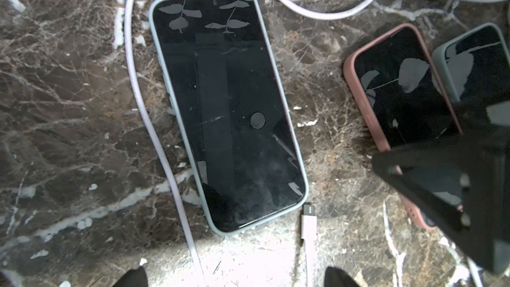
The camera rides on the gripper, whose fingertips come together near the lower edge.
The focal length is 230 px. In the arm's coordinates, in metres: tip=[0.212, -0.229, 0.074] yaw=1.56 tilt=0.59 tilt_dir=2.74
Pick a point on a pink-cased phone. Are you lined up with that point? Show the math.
Pink-cased phone: pixel (353, 81)
Where the gripper would land: (212, 235)
Error right in the image: about 0.110 m
Error up in the image: about 0.104 m
Image right, in the arm's axes = (cos(yaw), sin(yaw)) = (cos(1.56), sin(1.56)) = (0.011, 1.000)
Image up, in the arm's axes = (-sin(yaw), cos(yaw)) = (-1.000, 0.011)
Move = error right * image right + error up * image up = 0.110 * (0.011, 1.000) + 0.104 * (-1.000, 0.011) = (-0.103, 0.111) m
Target = tip + move = (0.212, -0.229) + (-0.103, 0.111) = (0.109, -0.118) m
Distance to move = sqrt((-0.103)^2 + 0.111^2) = 0.151 m
Lined up (within 0.02 m)? 0.151 >= 0.02, so no
